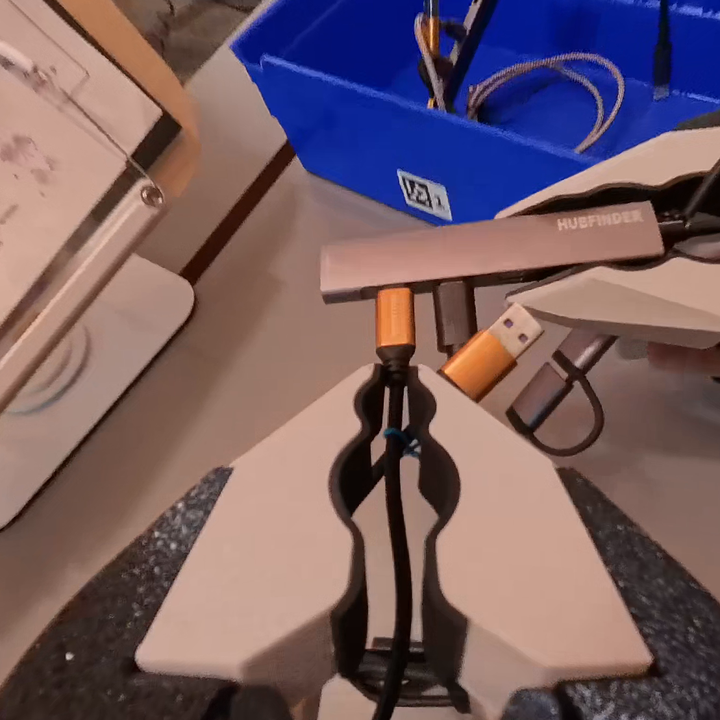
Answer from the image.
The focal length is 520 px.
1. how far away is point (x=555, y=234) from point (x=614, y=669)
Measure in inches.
About 5.2 in apart.
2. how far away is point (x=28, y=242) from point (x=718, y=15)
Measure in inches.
About 17.0 in apart.
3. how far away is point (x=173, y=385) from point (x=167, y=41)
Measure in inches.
About 90.5 in apart.
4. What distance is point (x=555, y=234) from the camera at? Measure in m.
About 0.161 m.
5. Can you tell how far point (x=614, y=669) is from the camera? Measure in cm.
Somewhere near 5.7 cm.
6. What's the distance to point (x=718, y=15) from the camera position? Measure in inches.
It's roughly 13.7 in from the lens.
